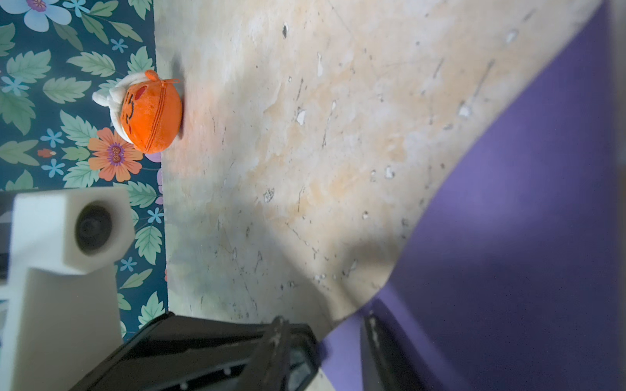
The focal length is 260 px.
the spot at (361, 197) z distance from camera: 4 in
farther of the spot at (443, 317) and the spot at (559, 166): The spot at (443, 317)
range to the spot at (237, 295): 7 in
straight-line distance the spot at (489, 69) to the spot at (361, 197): 2 in
